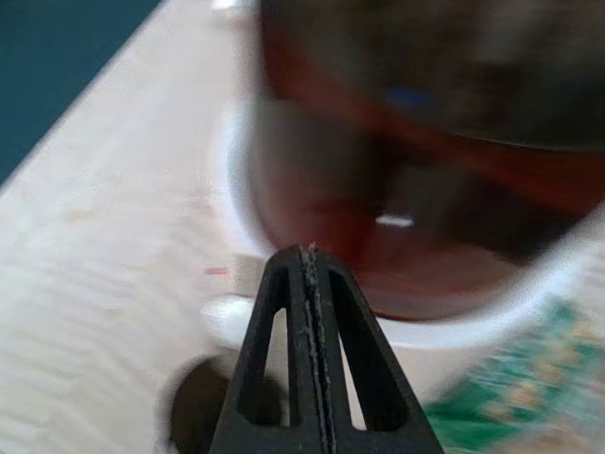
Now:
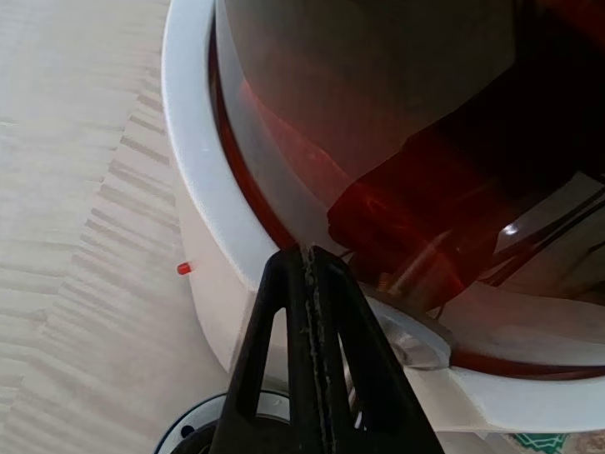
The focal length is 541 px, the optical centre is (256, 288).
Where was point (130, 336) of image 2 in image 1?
[172, 335]
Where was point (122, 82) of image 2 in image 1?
[199, 164]
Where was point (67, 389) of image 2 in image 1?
[120, 364]
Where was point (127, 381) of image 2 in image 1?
[163, 366]
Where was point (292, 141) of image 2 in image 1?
[259, 181]
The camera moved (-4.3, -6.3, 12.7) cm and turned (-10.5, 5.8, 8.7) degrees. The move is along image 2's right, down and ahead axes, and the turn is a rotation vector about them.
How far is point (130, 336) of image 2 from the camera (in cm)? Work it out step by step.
Same point in image 1: (172, 335)
Lens distortion: small
Without the rotation = (172, 335) rotated by (10.5, -5.8, -8.7) degrees = (116, 252)
Parallax in y = 252 - 336 = -84 px
Pixels from centre = 252 - 288 = -36 px
Depth = (focal length * move down - pixels from centre * move ahead) / parallax = (541 * (-6.3) - (-36) * 12.7) / (-84) = (-3408.3 - (-457.2)) / (-84) = -2951.1 / (-84) = 35.1 cm
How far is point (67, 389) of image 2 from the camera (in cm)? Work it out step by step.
Same point in image 1: (120, 364)
Lens distortion: small
Without the rotation = (120, 364) rotated by (10.5, -5.8, -8.7) degrees = (68, 290)
Parallax in y = 290 - 389 = -99 px
Pixels from centre = 290 - 288 = 2 px
Depth = (focal length * move down - pixels from centre * move ahead) / parallax = (541 * (-6.3) - 2 * 12.7) / (-99) = (-3408.3 - 25.4) / (-99) = -3433.7 / (-99) = 34.7 cm
